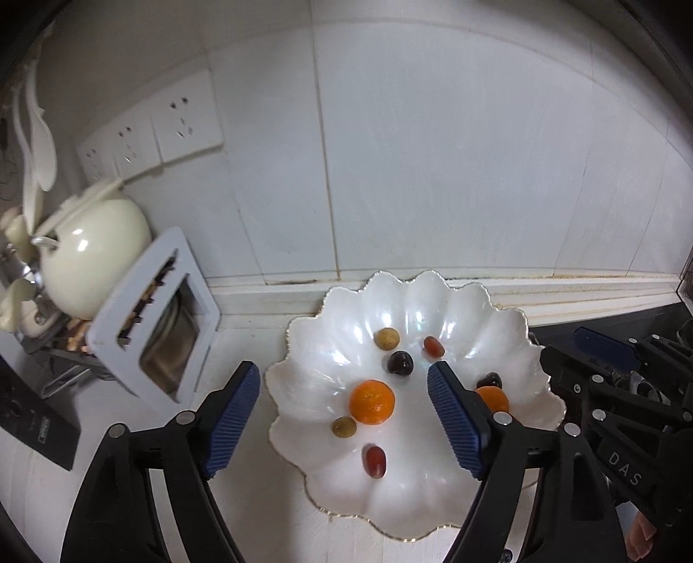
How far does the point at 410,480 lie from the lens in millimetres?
194

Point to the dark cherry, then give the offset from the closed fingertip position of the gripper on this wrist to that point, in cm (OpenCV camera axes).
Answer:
[399,362], offset (6.1, 4.0, 14.4)

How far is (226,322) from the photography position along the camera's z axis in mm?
378

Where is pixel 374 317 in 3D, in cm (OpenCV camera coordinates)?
(3.8, 2.9, 31.5)

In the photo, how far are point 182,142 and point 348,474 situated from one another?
1.239 feet

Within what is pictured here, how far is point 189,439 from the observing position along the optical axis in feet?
0.21

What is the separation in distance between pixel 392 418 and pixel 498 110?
0.34 metres

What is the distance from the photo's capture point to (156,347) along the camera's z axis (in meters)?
0.24

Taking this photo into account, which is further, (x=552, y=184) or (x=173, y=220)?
(x=173, y=220)

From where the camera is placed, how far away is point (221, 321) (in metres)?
0.38

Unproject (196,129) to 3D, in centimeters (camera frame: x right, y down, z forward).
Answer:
(-15.8, -17.6, 21.4)

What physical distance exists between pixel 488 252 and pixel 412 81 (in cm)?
23.2

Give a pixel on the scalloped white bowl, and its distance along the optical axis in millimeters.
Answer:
(511, 323), 261 millimeters

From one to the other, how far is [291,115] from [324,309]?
209 mm

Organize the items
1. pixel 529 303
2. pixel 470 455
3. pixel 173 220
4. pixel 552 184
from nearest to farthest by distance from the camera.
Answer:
pixel 470 455 < pixel 552 184 < pixel 173 220 < pixel 529 303

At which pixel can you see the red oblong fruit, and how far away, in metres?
(433, 347), 0.294 metres

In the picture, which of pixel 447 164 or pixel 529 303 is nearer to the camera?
pixel 447 164

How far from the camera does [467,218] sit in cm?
28.4

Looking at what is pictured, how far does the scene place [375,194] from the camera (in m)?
0.27

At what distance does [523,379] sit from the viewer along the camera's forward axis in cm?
23.0
